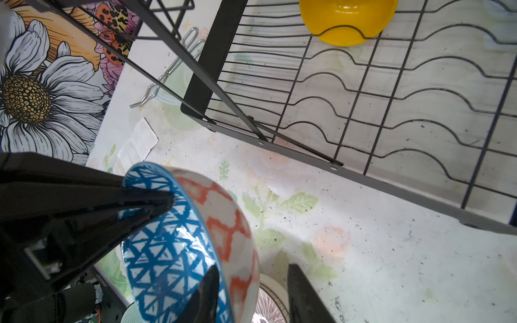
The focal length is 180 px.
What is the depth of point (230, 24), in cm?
32.4
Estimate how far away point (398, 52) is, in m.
0.23
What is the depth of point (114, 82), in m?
0.57
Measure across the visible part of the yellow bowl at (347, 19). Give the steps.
Real span ≈ 10.3 cm
Edge pixels: (304, 23), (388, 23)
Span in the image = 388 - 304 = 84 px
